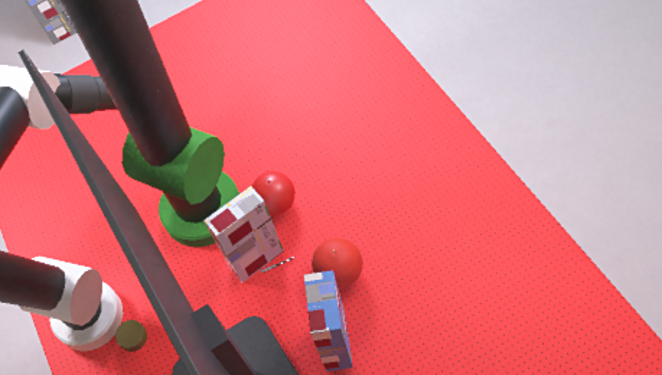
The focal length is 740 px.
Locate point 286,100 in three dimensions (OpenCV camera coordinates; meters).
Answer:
(-0.084, -0.162, 1.395)

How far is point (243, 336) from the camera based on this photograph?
3.780ft

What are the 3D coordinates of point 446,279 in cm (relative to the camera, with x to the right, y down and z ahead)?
(17.8, 14.3, 117.4)

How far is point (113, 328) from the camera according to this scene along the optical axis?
117.4cm

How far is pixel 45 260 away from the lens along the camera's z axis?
1.11 metres

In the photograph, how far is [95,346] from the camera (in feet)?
3.84

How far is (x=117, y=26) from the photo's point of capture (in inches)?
34.20

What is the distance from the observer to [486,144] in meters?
1.29

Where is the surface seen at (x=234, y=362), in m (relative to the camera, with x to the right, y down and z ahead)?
(-0.122, 0.221, 0.924)

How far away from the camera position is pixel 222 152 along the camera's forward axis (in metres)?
1.16

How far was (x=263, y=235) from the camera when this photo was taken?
1153 millimetres

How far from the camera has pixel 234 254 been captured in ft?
3.72
